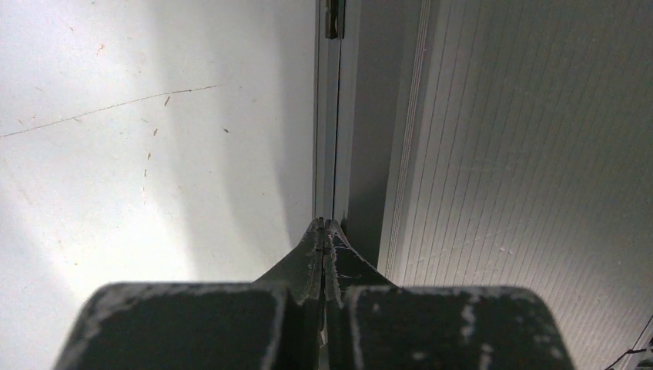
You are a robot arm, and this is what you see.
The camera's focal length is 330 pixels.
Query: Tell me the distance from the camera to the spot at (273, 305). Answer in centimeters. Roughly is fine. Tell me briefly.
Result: Around 4 cm.
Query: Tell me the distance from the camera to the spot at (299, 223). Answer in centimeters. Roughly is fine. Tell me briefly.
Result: Around 23 cm.
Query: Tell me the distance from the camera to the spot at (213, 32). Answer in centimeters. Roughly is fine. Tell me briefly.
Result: Around 17 cm.
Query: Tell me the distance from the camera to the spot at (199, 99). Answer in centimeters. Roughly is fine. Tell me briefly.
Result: Around 19 cm.
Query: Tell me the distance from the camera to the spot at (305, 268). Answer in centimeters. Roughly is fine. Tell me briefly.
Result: Around 9 cm.
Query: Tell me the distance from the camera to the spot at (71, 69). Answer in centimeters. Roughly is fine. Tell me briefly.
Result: Around 17 cm.
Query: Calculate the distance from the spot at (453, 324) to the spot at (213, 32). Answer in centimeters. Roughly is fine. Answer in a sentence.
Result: They're about 18 cm apart.
